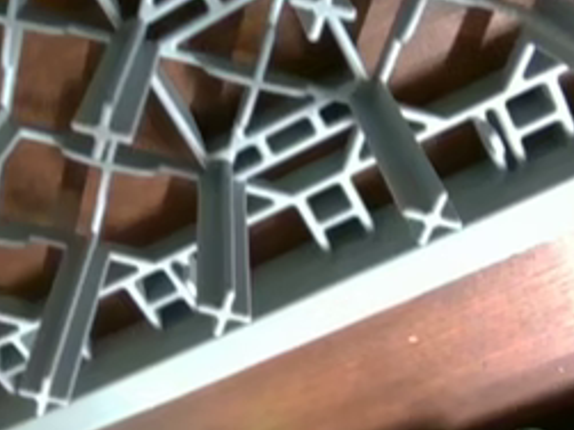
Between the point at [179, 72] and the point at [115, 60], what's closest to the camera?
the point at [115, 60]
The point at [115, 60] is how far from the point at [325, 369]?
~16.5 centimetres
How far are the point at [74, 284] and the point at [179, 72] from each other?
~7.5 centimetres
